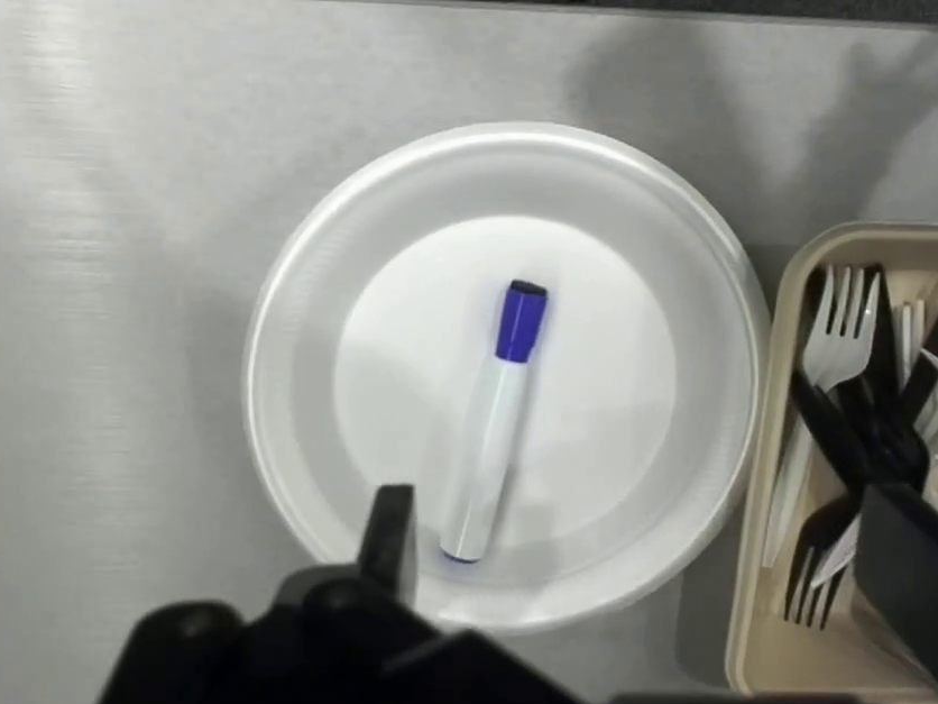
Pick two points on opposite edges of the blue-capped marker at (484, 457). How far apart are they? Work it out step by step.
Actual span ≈ 13.3 cm
Opposite edges: (461, 560), (525, 282)
Span in pixels = sqrt((525 - 461)^2 + (560 - 282)^2) = 285 px
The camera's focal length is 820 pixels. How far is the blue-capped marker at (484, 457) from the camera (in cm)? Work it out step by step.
Depth = focal length * actual span / span in pixels = 820 * 13.3 / 285 = 38.3 cm
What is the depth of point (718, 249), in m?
0.33
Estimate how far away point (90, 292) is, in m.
0.35
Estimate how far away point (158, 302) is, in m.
0.35
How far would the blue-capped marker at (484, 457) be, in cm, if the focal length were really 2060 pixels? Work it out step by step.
Depth = focal length * actual span / span in pixels = 2060 * 13.3 / 285 = 96.1 cm
